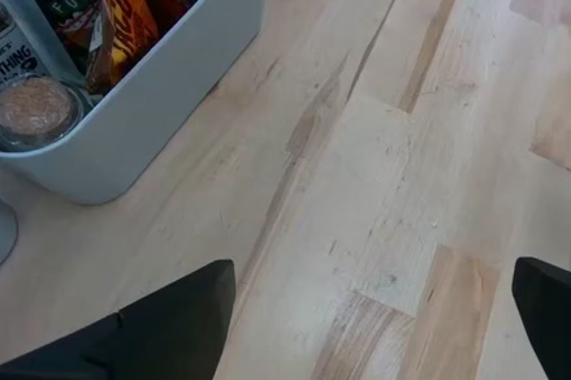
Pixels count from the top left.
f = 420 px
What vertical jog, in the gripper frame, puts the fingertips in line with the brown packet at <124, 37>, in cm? Go 6.1 cm up.
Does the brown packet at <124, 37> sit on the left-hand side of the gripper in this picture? yes
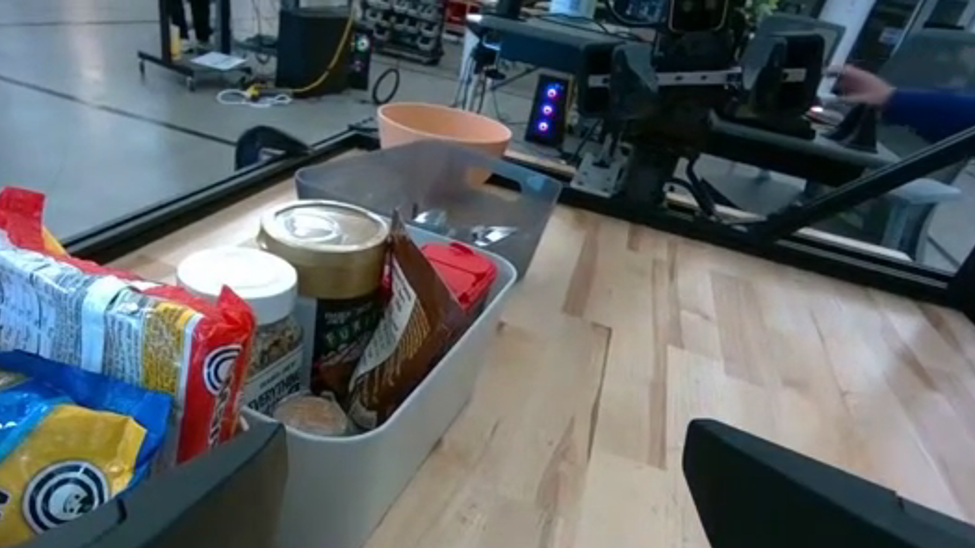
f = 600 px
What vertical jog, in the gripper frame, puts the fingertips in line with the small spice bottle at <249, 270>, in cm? Go 0.2 cm up.
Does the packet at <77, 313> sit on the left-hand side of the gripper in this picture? yes
